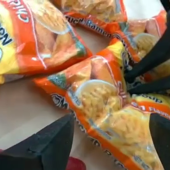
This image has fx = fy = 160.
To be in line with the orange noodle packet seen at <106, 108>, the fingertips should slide 3 mm left.
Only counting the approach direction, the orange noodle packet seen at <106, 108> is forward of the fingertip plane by 29 mm.
